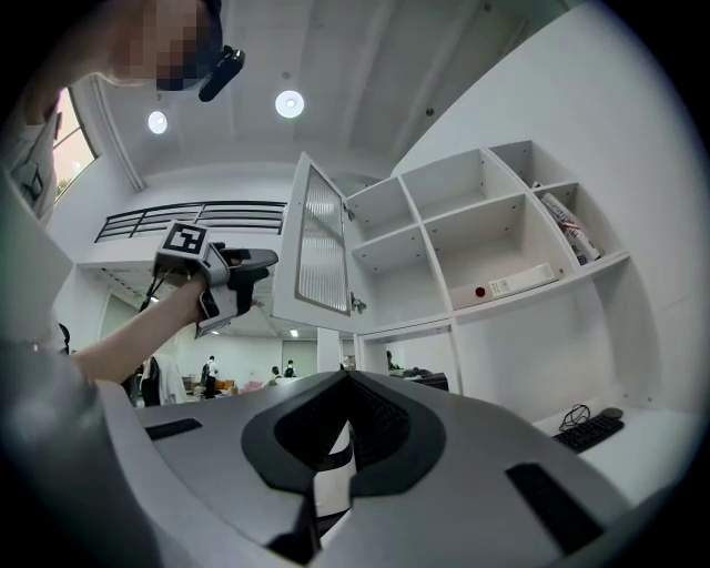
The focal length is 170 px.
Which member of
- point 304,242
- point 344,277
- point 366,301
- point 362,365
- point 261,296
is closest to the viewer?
point 304,242

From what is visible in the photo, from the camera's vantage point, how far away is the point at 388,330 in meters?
0.469

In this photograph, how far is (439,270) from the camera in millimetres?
442

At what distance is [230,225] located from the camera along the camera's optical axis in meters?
2.168

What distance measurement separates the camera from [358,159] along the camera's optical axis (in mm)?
3551

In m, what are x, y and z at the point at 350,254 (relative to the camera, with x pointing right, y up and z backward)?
(-0.012, 0.128, -0.627)

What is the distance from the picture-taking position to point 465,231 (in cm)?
55.0

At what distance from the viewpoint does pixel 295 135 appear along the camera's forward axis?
3136mm

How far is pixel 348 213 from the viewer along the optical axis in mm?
750

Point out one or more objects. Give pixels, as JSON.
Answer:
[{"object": "ribbed glass pane", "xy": [315, 244]}]

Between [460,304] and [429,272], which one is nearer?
[460,304]

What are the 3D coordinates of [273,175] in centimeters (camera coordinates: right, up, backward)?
(-167.6, 236.8, -294.9)

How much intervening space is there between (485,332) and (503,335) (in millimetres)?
113

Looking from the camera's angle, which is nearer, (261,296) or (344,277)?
(344,277)

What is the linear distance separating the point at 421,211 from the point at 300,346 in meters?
5.580

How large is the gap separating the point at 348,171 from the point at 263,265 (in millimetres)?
3987

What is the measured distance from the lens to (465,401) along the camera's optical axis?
0.200 feet

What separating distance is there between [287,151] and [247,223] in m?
2.124
